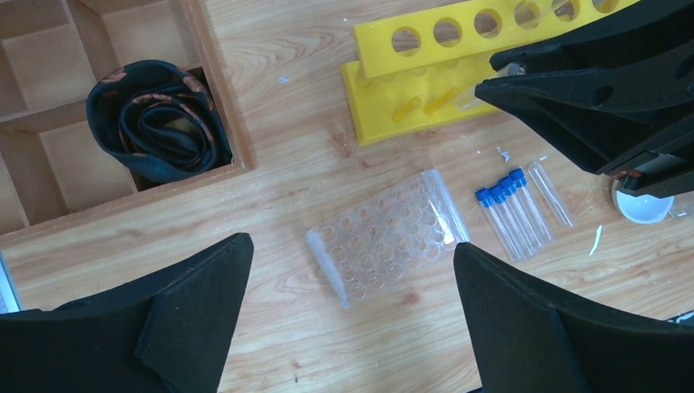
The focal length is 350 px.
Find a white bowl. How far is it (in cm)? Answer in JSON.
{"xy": [644, 209], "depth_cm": 35.9}
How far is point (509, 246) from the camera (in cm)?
36.2
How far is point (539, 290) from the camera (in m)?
0.09
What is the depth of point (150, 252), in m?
0.33
